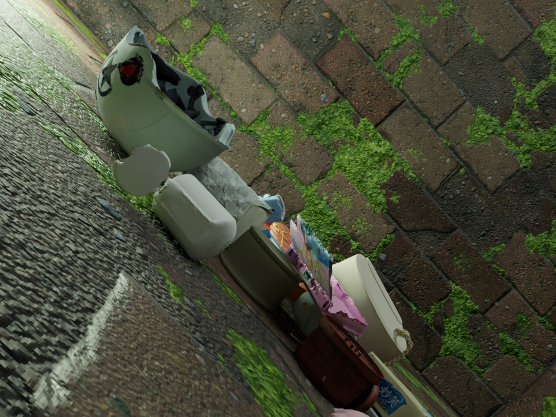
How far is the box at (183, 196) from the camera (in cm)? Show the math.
Edges: (130, 154), (224, 249)
Real size ≈ 17.1 cm
Size in pixels = √((224 - 130)² + (249 - 154)²) = 134 px
Focal length ≈ 530 px
Distance from the camera = focal length · real size / size in pixels = 530 · 17.1 / 134 = 67.6 cm
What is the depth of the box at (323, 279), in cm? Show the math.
Edges: (289, 222), (358, 336)
Real size ≈ 22.5 cm
Size in pixels = √((358 - 289)² + (336 - 222)²) = 133 px
Distance from the camera = focal length · real size / size in pixels = 530 · 22.5 / 133 = 89.7 cm
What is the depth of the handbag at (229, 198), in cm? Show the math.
Edges: (213, 159), (260, 228)
Real size ≈ 15.7 cm
Size in pixels = √((260 - 213)² + (228 - 159)²) = 83 px
Distance from the camera = focal length · real size / size in pixels = 530 · 15.7 / 83 = 100.3 cm
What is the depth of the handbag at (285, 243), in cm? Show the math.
Edges: (271, 222), (295, 302)
Real size ≈ 18.5 cm
Size in pixels = √((295 - 271)² + (302 - 222)²) = 84 px
Distance from the camera = focal length · real size / size in pixels = 530 · 18.5 / 84 = 116.7 cm
